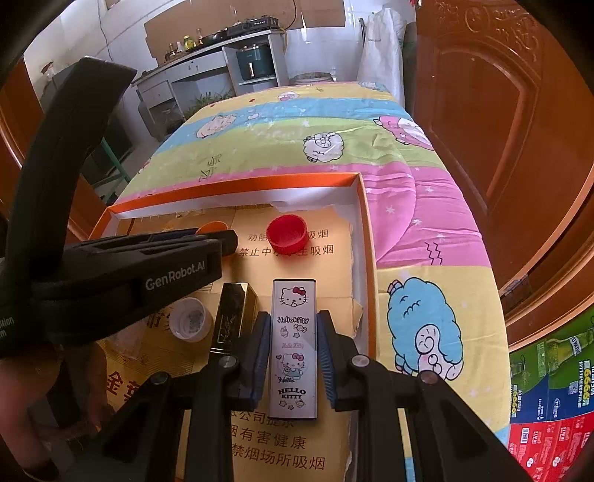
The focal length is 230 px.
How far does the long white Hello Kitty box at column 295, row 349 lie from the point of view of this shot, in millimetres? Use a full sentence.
From where the picture was taken, the long white Hello Kitty box at column 295, row 349 is about 111 millimetres away.

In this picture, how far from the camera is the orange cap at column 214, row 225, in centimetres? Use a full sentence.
In camera coordinates, the orange cap at column 214, row 225 has a depth of 17.8 centimetres.

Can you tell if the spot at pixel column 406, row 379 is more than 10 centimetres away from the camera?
No.

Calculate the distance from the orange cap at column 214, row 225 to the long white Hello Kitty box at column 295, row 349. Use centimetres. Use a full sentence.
The Euclidean distance from the orange cap at column 214, row 225 to the long white Hello Kitty box at column 295, row 349 measures 12.0 centimetres.

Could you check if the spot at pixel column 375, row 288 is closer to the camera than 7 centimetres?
No.

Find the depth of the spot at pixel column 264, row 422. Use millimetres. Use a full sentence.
The camera sees the spot at pixel column 264, row 422 at a depth of 102 millimetres.

